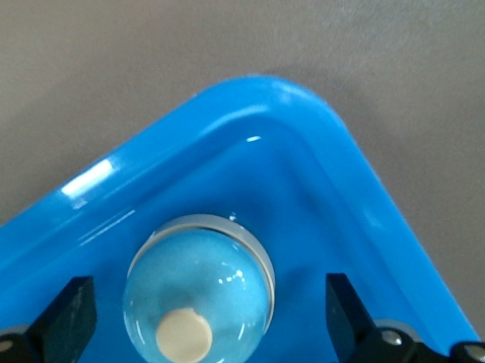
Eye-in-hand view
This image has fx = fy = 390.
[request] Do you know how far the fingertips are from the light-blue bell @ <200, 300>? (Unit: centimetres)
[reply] 2.3 centimetres
